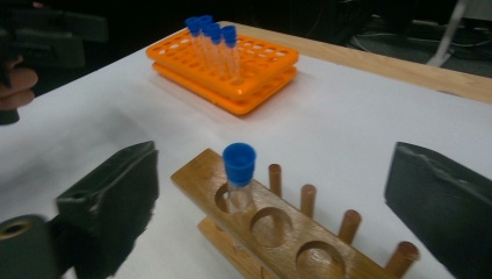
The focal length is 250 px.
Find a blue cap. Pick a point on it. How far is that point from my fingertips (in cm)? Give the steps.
Where the fingertips would meet: pixel (265, 154), depth ≈ 11.2 cm
Blue cap: pixel (238, 154), depth ≈ 12.4 cm
Ahead = object depth − fingertip depth = 12.4 − 11.2 = 1.2 cm
Right of the fingertips ≈ -1.2 cm
Down from the fingertips ≈ 0.1 cm
Straight-line distance = √(ahead² + right² + down²) = √(1.2² + (-1.2)² + 0.1²) = 1.7 cm
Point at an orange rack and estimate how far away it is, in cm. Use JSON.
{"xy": [267, 59], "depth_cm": 35.0}
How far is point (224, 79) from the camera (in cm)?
32.8
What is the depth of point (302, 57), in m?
0.434
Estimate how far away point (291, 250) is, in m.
0.124
